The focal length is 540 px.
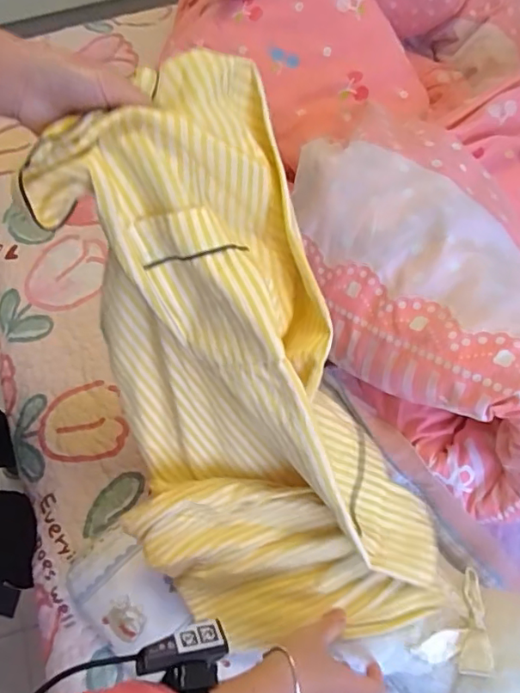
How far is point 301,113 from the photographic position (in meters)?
0.83

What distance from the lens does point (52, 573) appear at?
710mm

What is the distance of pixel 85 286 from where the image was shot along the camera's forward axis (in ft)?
2.90

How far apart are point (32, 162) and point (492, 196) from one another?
48.2 cm

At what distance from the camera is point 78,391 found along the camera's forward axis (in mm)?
813

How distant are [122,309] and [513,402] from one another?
1.191ft

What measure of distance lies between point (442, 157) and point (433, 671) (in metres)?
0.54

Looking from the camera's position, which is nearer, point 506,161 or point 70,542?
point 70,542

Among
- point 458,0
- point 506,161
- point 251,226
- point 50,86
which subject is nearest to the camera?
point 50,86

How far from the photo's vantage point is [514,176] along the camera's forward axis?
0.83 m

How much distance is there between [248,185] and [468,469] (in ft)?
1.28

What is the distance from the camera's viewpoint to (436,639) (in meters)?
0.54

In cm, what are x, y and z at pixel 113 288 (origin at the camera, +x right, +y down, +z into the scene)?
(-12.9, -4.9, 46.1)

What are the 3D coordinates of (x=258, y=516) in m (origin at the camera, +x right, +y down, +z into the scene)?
(-0.004, 0.176, 0.547)

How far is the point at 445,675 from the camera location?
0.53 metres

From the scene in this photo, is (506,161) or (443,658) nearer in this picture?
(443,658)

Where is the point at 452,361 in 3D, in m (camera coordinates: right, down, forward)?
(0.183, 0.016, 0.534)

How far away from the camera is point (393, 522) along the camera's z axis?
542 millimetres

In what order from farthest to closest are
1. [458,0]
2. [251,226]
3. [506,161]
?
[458,0] > [506,161] > [251,226]

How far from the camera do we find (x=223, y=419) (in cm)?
53.5

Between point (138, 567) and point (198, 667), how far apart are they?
0.24 meters

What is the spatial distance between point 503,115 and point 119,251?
1.991 feet

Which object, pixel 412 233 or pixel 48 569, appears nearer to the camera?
pixel 412 233
